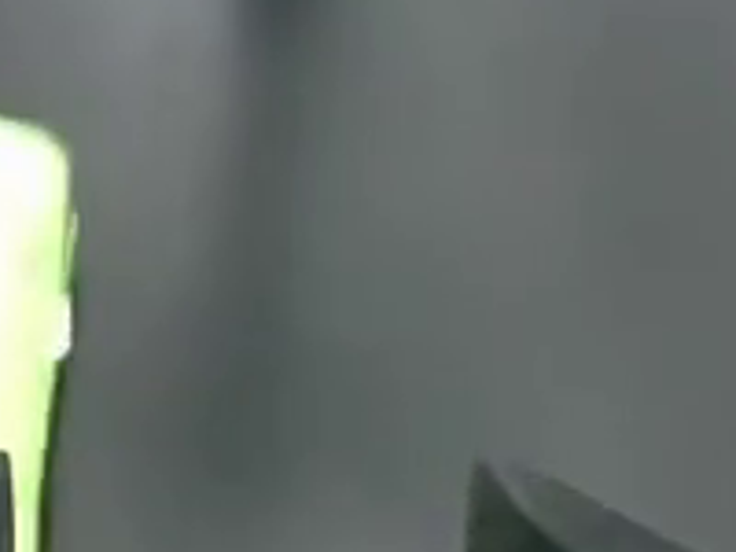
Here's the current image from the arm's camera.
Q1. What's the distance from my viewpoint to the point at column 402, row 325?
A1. ~15.7 inches.

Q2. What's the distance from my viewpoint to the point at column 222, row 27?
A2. ~19.0 inches.

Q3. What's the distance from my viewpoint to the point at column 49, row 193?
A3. ~14.5 inches.

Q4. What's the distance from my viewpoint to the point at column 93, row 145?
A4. ~17.2 inches.

